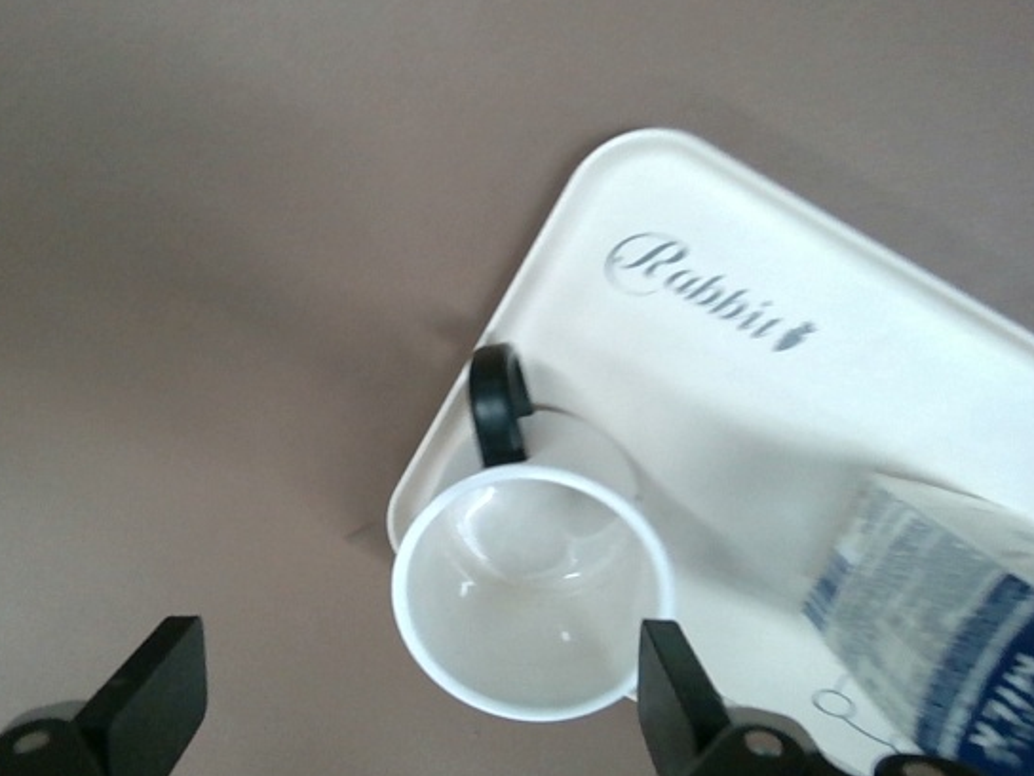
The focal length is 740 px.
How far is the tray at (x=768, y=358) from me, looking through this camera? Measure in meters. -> Roughly 0.306 m from the viewpoint.
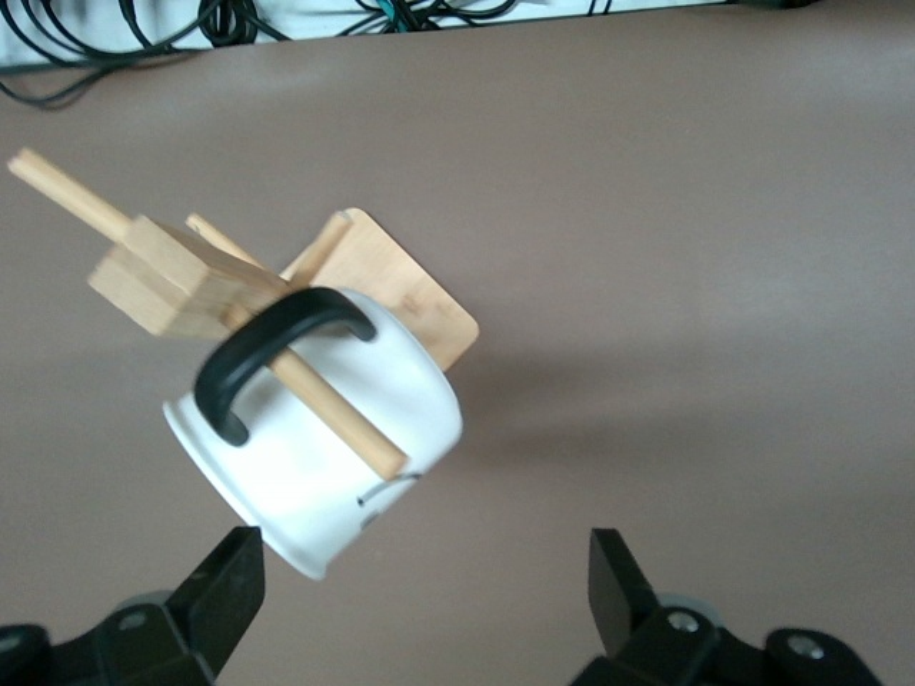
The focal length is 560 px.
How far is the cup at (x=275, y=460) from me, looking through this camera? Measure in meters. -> Roughly 0.199 m from the viewpoint.
